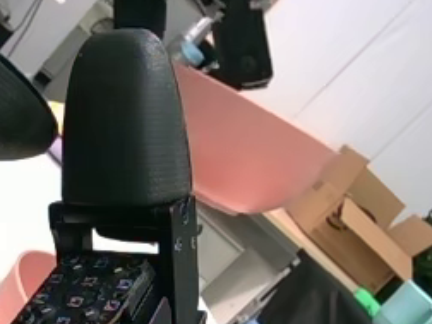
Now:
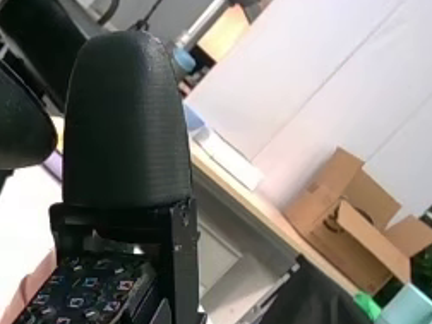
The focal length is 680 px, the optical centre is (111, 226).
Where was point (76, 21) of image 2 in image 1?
moved
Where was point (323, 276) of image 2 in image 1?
[323, 271]
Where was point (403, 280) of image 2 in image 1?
[404, 278]
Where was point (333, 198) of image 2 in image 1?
[337, 195]
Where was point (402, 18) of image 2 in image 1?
[411, 16]
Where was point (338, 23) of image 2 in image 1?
[348, 20]
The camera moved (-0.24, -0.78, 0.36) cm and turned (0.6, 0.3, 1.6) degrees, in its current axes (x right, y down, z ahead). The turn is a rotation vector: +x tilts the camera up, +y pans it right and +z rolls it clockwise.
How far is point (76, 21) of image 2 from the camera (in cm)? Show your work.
In image 1: it moved, so can't triangulate
Estimated depth ≈ 32.0 cm
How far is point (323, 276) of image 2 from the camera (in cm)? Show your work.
In image 1: (323, 271)
Lens distortion: small
With the camera's turn undone = (323, 271) rotated by (-0.6, -0.3, -1.6) degrees = (321, 272)
Parallax in y = 272 − 276 = -4 px, too small to triangulate
Estimated depth ≈ 118.6 cm
